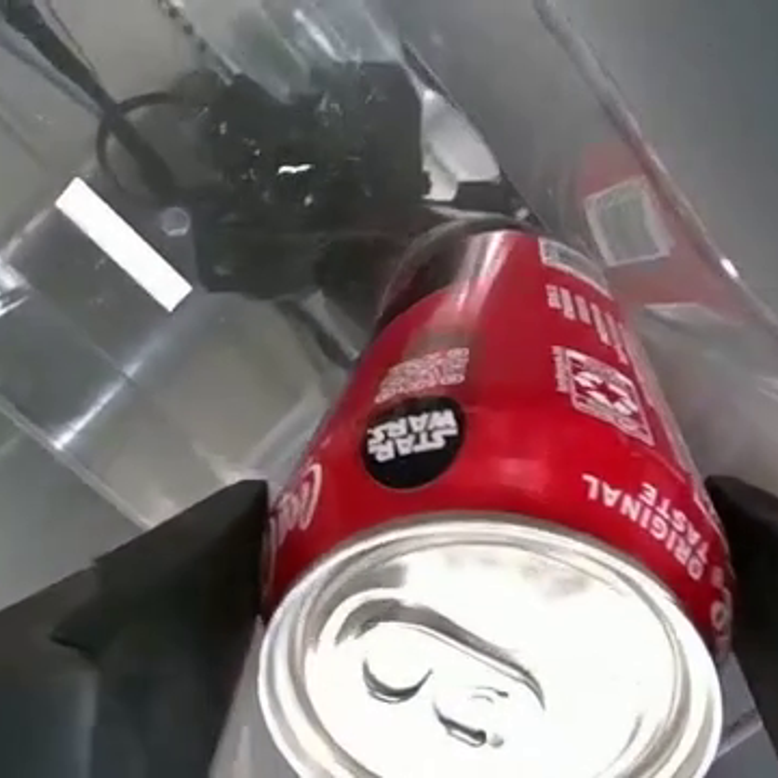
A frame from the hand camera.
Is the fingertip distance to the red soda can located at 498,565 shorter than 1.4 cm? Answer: No
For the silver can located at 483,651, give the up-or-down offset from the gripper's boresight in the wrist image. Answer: Target offset 0.4 cm down.
